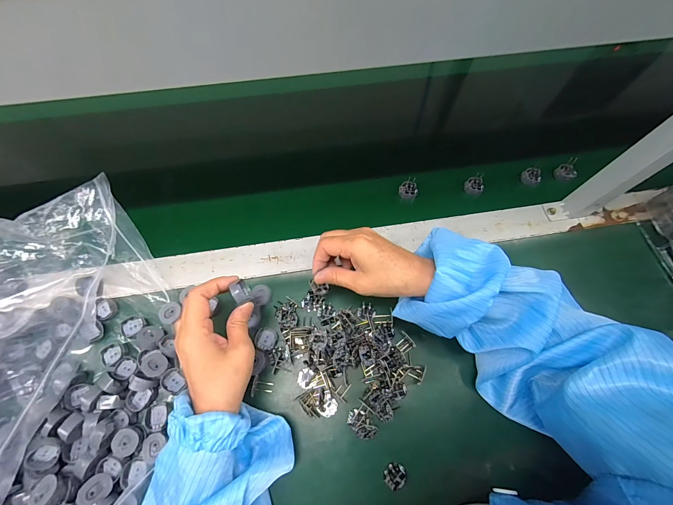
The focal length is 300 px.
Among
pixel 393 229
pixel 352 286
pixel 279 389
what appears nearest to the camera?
pixel 352 286

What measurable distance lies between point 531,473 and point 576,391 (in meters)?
0.129

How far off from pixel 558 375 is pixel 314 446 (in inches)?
10.72

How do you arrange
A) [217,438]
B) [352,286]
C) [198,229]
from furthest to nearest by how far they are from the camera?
[198,229] > [352,286] > [217,438]

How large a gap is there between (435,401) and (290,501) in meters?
0.191

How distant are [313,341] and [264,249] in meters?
0.152

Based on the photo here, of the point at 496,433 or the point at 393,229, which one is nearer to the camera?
the point at 496,433

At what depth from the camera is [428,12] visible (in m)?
0.491

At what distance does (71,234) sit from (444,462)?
1.665ft

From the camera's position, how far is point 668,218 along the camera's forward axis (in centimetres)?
40.4

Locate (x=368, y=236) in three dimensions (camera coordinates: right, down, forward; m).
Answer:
(0.033, -0.017, 0.308)

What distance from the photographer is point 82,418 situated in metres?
0.318

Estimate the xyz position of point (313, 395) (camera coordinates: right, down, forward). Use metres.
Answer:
(-0.028, 0.167, 0.346)

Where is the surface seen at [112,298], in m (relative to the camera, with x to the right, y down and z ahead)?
(-0.294, 0.061, 0.386)

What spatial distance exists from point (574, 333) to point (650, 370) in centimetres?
5.8

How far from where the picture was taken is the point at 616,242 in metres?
0.450

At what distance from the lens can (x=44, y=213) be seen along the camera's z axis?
0.355 m

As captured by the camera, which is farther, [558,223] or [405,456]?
[558,223]

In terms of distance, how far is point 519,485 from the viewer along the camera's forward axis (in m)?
0.318

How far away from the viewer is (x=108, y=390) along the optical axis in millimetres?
329

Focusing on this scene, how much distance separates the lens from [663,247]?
41.4 cm

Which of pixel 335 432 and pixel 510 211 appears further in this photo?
pixel 510 211

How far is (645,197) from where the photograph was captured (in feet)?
1.446
